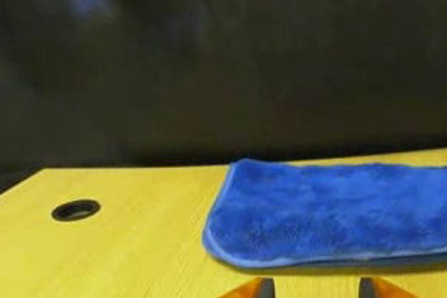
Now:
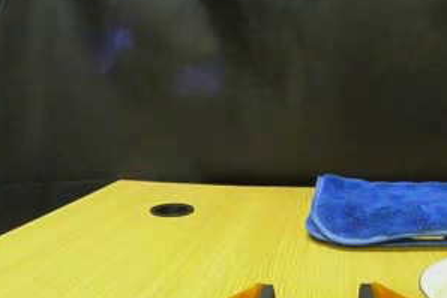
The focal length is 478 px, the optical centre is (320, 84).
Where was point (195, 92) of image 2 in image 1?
[96, 66]
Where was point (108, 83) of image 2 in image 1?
[9, 66]
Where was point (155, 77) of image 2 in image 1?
[52, 53]
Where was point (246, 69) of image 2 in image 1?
[146, 34]
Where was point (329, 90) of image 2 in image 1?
[245, 50]
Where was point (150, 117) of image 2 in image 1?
[56, 100]
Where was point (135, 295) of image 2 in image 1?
out of view
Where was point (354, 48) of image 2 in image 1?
out of view
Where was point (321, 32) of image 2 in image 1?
out of view
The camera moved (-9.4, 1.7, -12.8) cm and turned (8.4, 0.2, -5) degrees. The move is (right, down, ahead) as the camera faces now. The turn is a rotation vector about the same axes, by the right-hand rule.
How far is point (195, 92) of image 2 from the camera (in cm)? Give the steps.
Same point in image 1: (96, 66)
Lens distortion: too large to triangulate
Depth by eye ≈ 65.3 cm
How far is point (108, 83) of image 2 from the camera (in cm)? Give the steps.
Same point in image 1: (9, 66)
Lens distortion: too large to triangulate
Depth by eye ≈ 65.5 cm
